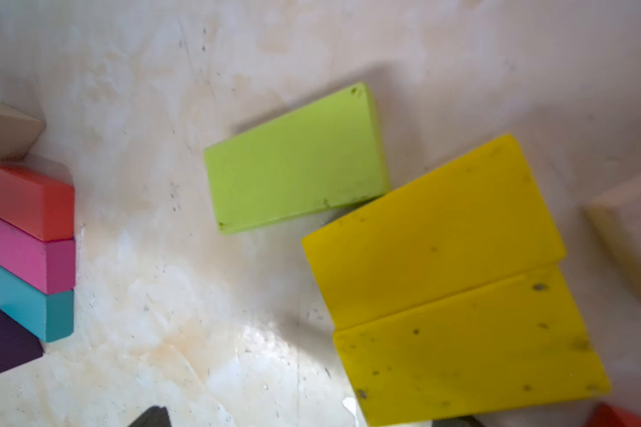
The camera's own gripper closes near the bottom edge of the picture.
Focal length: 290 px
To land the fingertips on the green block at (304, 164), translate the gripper 0.0 cm right, 7.0 cm up and 3.1 cm forward.
